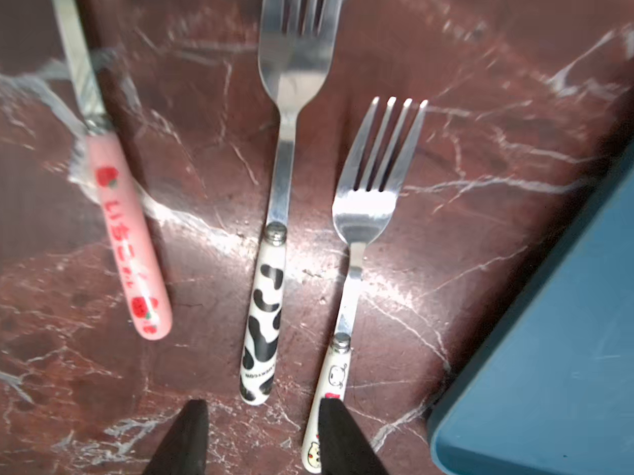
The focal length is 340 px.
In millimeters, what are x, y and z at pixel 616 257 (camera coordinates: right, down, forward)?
(116, 7, 156)

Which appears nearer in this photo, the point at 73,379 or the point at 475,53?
the point at 475,53

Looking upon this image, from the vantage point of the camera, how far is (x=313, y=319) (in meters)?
0.16

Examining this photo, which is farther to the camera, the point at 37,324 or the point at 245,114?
the point at 37,324

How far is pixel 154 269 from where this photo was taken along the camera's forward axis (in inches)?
4.85

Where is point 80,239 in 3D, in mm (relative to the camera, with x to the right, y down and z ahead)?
(-93, 1, 122)

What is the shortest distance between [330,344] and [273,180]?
75 mm

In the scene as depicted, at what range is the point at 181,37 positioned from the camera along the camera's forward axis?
9.8cm

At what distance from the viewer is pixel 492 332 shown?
16.3 cm

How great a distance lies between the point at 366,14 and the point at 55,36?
0.10 m

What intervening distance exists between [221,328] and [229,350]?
1.3 centimetres

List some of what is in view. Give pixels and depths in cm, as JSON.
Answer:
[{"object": "white-handled fork", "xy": [356, 253], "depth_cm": 14.1}, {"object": "pink-handled spoon", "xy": [126, 243], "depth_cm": 11.3}, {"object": "cow-patterned fork", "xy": [281, 170], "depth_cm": 12.2}]

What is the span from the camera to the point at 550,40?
11.9cm

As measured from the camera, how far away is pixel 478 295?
0.535 ft

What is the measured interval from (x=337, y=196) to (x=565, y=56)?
83mm

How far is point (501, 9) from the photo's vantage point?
0.11 meters

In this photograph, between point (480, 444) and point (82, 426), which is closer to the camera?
point (82, 426)

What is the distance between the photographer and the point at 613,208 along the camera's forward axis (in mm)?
146
